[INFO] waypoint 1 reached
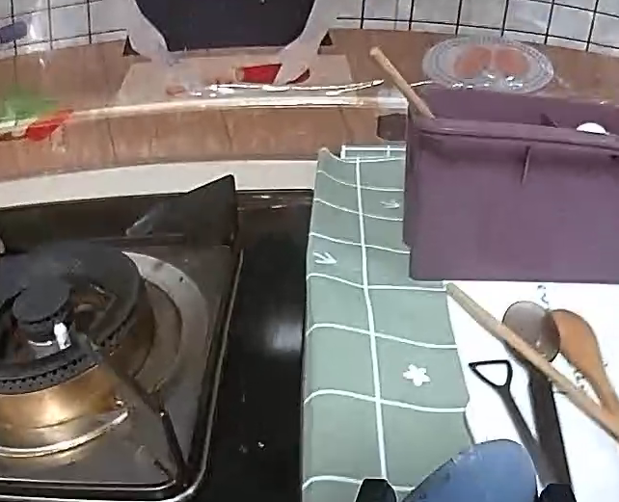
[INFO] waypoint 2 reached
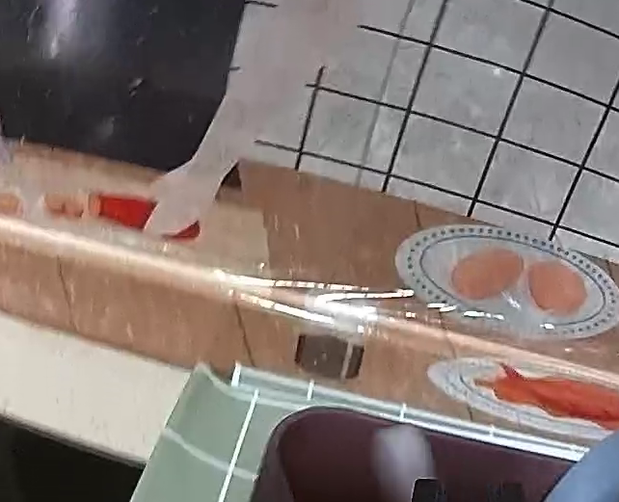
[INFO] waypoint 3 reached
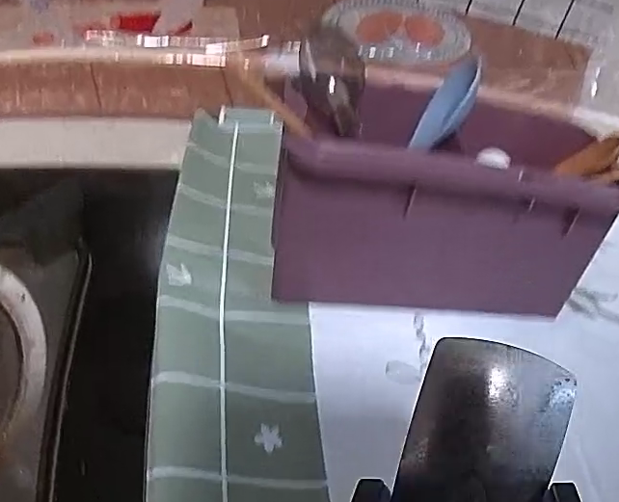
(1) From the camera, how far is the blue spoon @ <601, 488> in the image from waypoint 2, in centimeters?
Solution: The depth is 13.4 cm.
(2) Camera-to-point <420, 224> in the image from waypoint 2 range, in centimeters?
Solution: I'd say 27.0 cm.
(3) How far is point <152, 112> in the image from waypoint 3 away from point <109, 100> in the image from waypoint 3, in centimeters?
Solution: About 3.8 cm apart.
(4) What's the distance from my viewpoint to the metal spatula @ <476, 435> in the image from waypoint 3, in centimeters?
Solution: Somewhere near 12.2 cm.
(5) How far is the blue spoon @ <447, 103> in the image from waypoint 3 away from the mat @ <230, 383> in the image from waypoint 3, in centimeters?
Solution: Around 19.0 cm.
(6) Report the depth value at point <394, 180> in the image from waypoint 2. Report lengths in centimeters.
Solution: Estimated at 26.3 cm.
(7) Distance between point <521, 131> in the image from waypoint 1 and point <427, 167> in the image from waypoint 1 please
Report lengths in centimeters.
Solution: Roughly 5.7 cm in a straight line.
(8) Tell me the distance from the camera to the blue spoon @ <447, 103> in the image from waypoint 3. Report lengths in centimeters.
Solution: I'd estimate 32.0 cm.
